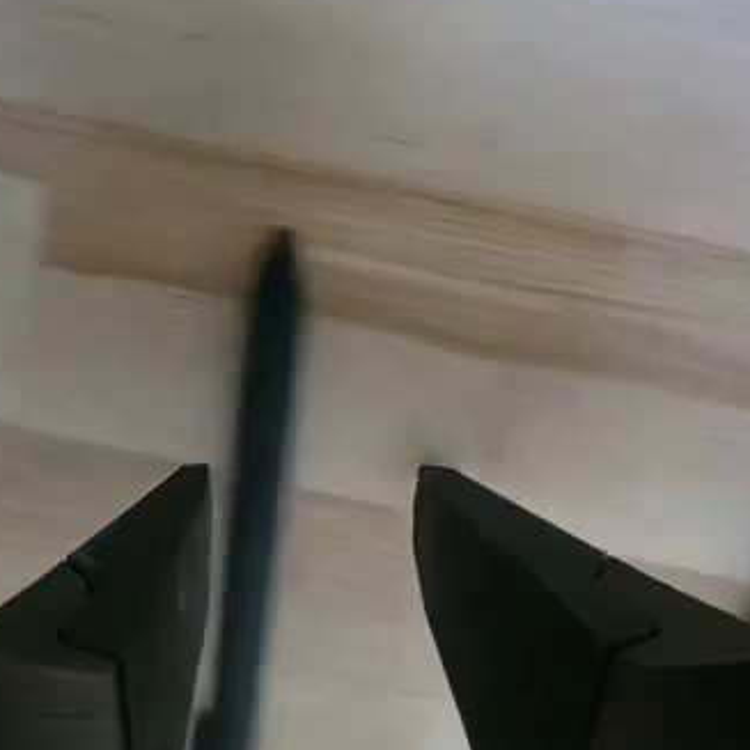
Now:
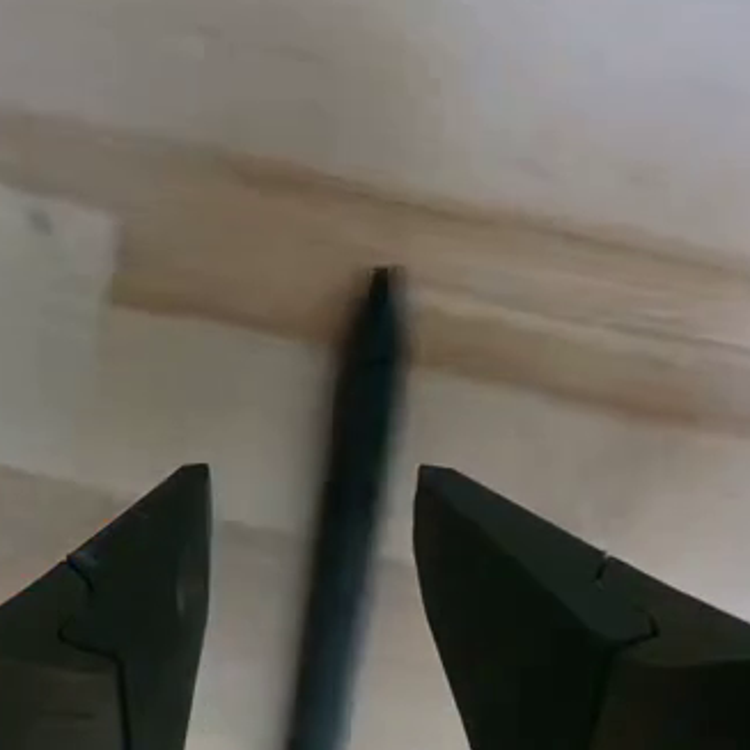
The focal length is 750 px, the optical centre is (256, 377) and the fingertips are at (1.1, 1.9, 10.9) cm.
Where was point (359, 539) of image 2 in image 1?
[270, 473]
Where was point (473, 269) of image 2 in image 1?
[362, 230]
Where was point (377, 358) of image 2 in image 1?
[283, 313]
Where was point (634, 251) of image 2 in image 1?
[503, 215]
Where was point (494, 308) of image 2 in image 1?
[379, 263]
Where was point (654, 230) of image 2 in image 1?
[521, 197]
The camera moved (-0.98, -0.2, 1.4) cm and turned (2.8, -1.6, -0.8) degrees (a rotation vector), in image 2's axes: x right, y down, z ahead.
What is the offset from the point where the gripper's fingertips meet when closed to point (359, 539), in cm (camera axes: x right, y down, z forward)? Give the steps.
Match in image 1: (270, 473)
Lens distortion: small
Without the rotation = (270, 473) rotated by (-2.8, 1.6, 0.8) degrees = (290, 511)
Shift in x = 290 − 359 = -69 px
Pixels from centre = 290 − 256 = 34 px
Depth = (focal length × move right − pixels from centre × move ahead) ÷ shift = (750 × (-0.98) − 34 × 1.4) ÷ (-69) = (-735 − 47.6) ÷ (-69) = -782.6 ÷ (-69) = 11.3 cm
Right of the camera = (x − centre x) × depth ÷ focal length = (359 − 256) × 11.3 ÷ 750 = 1.6 cm
Down from the camera = (y − centre y) × depth ÷ focal length = (539 − 377) × 11.3 ÷ 750 = 2.4 cm
From the fingertips = (right, down, depth) − fingertips = (1.6, 2.4, 11.3) − (1.1, 1.9, 10.9) = (0.5, 0.5, 0.4) cm
Between the fingers? yes
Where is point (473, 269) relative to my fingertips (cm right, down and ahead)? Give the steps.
Match in image 1: (362, 230)
Lens distortion: small
Without the rotation = (362, 230) rotated by (-2.8, 1.6, 0.8) degrees = (384, 269)
Shift in x = 384 − 473 = -89 px
Pixels from centre = 384 − 256 = 128 px
Depth = (focal length × move right − pixels from centre × move ahead) ÷ shift = (750 × (-0.98) − 128 × 1.4) ÷ (-89) = (-735 − 179.2) ÷ (-89) = -914.2 ÷ (-89) = 10.3 cm
Right of the camera = (x − centre x) × depth ÷ focal length = (473 − 256) × 10.3 ÷ 750 = 3.0 cm
Down from the camera = (y − centre y) × depth ÷ focal length = (269 − 377) × 10.3 ÷ 750 = -1.5 cm
From the fingertips = (right, down, depth) − fingertips = (3.0, -1.5, 10.3) − (1.1, 1.9, 10.9) = (1.9, -3.4, -0.6) cm
Between the fingers? no
